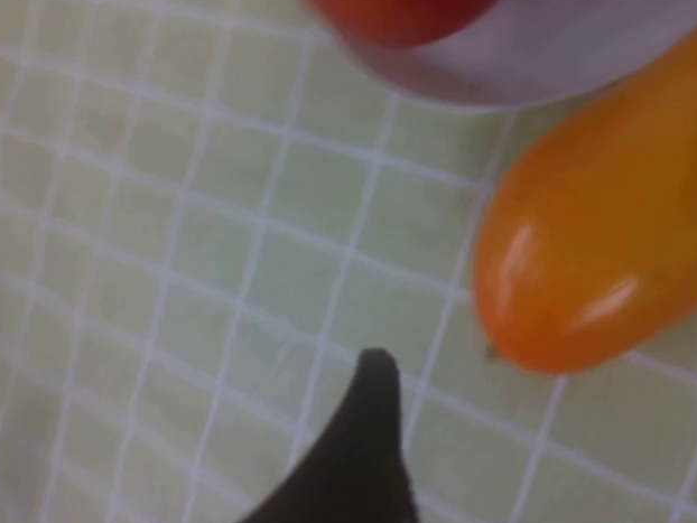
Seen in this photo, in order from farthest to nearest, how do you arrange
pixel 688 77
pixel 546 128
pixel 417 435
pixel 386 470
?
pixel 417 435 → pixel 546 128 → pixel 688 77 → pixel 386 470

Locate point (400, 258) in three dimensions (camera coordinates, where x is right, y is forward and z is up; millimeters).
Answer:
(22, 283, 1)

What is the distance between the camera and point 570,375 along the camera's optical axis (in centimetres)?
25.0

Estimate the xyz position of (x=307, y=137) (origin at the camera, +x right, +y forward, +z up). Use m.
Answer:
(-0.018, 0.305, 0.056)

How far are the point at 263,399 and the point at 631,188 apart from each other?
0.20 meters

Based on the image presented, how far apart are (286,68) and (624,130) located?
0.16 meters

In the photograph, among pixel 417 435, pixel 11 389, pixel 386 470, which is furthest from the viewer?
pixel 11 389

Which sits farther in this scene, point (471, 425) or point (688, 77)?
point (471, 425)

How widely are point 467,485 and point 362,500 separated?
0.22 metres

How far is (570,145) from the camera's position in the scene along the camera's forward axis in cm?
20.8

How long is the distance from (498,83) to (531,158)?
50 millimetres

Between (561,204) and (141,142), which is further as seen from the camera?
(141,142)

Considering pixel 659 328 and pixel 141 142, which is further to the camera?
pixel 141 142

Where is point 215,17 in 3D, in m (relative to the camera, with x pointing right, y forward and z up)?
(-0.064, 0.331, 0.117)

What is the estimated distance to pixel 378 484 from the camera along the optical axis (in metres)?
0.08

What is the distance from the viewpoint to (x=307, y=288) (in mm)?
307

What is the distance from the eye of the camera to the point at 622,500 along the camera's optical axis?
243 millimetres

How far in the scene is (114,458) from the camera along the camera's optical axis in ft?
1.23

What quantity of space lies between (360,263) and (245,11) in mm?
132

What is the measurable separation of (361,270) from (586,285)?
117mm

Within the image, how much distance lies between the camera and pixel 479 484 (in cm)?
27.0

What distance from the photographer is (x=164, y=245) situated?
0.35 metres

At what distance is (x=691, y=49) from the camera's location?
0.20 m
